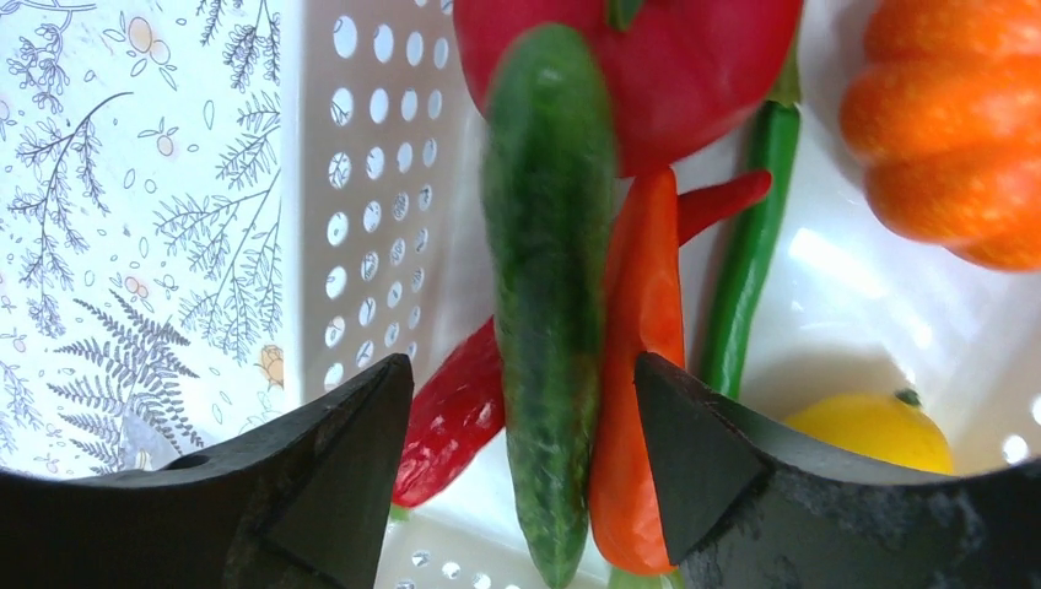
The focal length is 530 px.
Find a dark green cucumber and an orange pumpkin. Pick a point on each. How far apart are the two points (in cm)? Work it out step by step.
Dark green cucumber: at (551, 158), depth: about 9.8 cm
Orange pumpkin: at (942, 101), depth: about 10.5 cm
Difference in the image plane: about 8.0 cm
Depth difference = 10.5 - 9.8 = 0.7 cm
Straight-line distance = sqrt(difference in the image plane^2 + depth difference^2) = sqrt(8.0^2 + 0.7^2) = 8.0 cm
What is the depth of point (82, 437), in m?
0.31
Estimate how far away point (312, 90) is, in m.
0.11
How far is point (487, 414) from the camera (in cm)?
16.8
